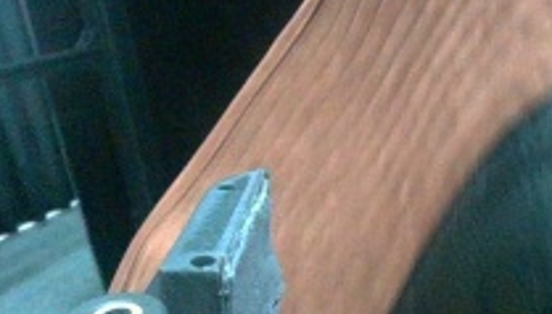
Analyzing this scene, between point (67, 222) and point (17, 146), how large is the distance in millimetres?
408

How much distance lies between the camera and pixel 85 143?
1.532m

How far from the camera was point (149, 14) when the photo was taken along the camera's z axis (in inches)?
54.55

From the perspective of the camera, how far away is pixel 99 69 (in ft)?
4.589

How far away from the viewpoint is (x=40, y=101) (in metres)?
2.408

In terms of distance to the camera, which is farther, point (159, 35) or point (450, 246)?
point (159, 35)

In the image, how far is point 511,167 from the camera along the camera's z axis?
0.129 metres

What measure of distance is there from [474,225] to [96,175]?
4.991ft

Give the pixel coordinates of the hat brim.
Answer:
[410,109]

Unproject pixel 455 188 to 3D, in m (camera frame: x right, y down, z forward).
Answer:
(0.044, 0.008, 0.137)

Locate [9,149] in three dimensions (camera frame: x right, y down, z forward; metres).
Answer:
(-1.017, -0.024, 2.328)

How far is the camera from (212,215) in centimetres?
10.8

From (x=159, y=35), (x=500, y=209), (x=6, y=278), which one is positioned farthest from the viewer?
(x=6, y=278)

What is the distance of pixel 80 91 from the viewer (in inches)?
58.33

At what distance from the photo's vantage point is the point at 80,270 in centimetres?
210.8

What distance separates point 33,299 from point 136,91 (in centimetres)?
94.2

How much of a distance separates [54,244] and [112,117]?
1.137 m

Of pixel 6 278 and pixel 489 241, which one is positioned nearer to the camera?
pixel 489 241
